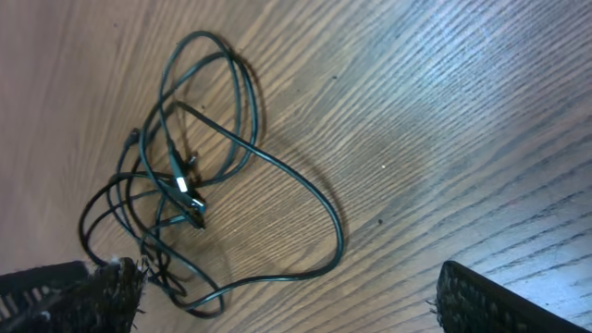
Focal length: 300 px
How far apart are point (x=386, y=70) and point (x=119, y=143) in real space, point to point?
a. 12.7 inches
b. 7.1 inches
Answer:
a.
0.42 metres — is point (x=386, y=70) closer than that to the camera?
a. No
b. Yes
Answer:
b.
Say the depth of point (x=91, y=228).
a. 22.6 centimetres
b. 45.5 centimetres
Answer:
b.
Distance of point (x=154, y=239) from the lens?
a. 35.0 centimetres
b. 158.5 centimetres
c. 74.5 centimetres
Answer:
a.
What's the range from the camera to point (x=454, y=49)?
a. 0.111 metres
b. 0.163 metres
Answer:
b.
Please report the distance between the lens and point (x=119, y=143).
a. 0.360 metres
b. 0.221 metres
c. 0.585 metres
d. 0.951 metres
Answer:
a.
